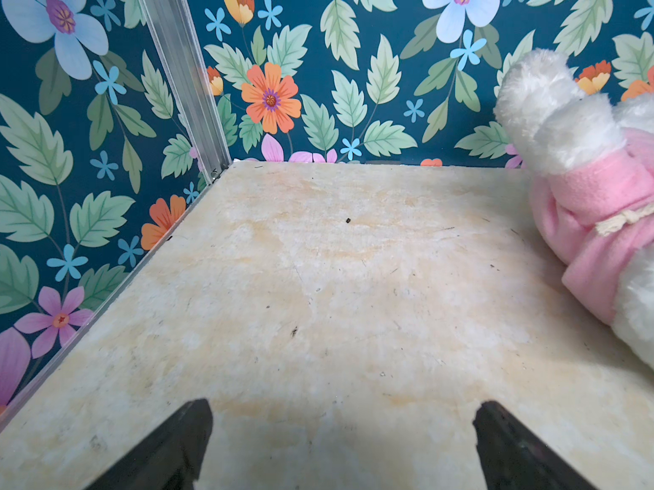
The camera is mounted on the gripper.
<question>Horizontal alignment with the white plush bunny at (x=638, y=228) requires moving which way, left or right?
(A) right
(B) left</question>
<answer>(A) right</answer>
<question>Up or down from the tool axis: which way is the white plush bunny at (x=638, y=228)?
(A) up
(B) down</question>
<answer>(A) up</answer>
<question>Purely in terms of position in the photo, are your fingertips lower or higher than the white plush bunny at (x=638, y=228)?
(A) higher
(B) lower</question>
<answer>(B) lower</answer>
